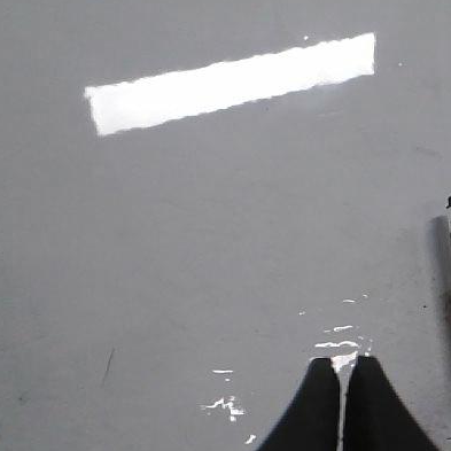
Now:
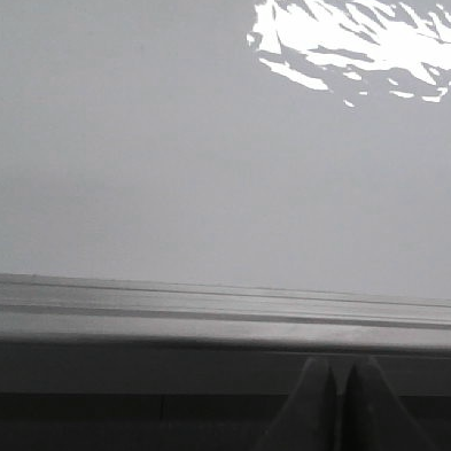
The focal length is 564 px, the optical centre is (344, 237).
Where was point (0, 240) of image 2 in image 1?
out of view
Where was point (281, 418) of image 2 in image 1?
on the gripper
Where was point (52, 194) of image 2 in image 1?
out of view
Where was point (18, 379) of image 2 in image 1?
out of view
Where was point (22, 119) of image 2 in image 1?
out of view
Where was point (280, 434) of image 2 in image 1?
on the gripper
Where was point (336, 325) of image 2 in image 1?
out of view
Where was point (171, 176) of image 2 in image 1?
out of view
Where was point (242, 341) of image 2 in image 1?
out of view
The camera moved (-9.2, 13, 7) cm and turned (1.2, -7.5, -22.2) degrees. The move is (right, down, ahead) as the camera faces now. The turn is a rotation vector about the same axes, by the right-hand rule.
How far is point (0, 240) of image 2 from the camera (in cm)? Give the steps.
Same point in image 1: out of view, so can't triangulate
Depth: about 17.3 cm
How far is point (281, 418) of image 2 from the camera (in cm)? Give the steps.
Same point in image 1: it moves with the camera, so can't triangulate
Depth: about 8.7 cm
